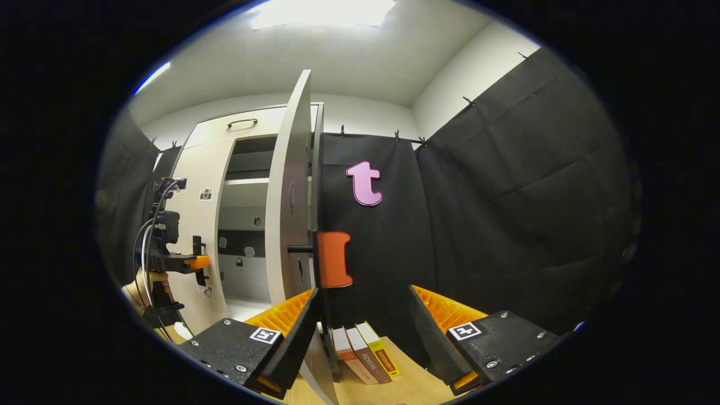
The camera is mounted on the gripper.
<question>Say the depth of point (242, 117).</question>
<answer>31.5 cm</answer>
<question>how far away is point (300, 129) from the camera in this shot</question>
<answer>18.7 cm</answer>
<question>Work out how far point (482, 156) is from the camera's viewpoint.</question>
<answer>45.3 cm</answer>
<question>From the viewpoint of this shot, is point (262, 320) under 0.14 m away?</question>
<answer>yes</answer>
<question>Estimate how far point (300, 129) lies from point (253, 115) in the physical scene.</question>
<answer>27.4 cm</answer>
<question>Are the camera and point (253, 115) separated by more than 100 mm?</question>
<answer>yes</answer>
